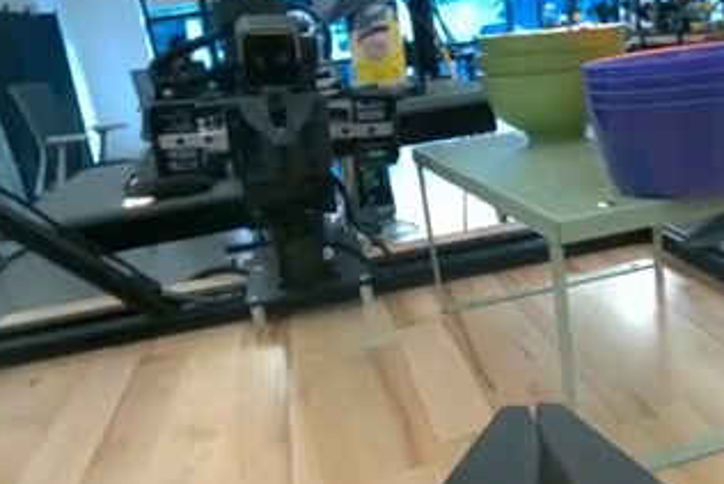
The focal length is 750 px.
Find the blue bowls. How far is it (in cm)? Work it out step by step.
Location: (706, 108)
Endpoints: (703, 45), (722, 193)
Apparent size = √((722 − 703)² + (193 − 45)²) = 149 px
Real size ≈ 6.7 cm
Depth = focal length × real size ÷ apparent size = 750 × 6.7 ÷ 149 = 33.7 cm
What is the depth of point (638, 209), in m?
0.363
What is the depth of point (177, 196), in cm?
104.3
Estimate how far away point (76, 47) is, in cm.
458.3
